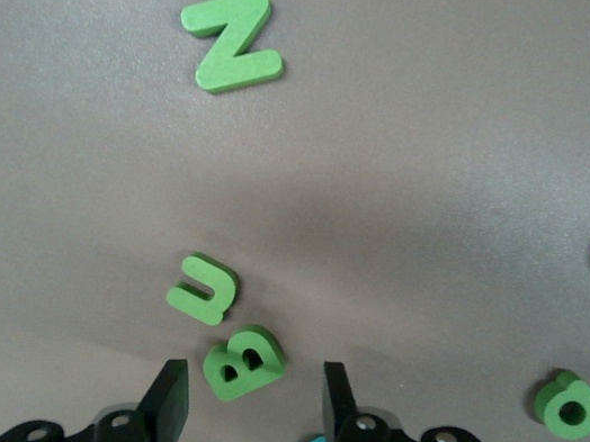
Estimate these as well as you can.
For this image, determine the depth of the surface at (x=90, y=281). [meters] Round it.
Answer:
Somewhere near 0.18 m.
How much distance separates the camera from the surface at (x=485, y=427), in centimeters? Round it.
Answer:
The surface at (x=485, y=427) sits about 19 cm away.
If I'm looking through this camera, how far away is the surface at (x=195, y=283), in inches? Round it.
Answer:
Roughly 7 in.
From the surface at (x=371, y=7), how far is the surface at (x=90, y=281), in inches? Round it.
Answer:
Looks like 6 in.
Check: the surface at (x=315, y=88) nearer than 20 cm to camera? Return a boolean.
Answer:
true
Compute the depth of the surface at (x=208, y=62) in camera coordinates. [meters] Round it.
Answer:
Estimated at 0.16 m.
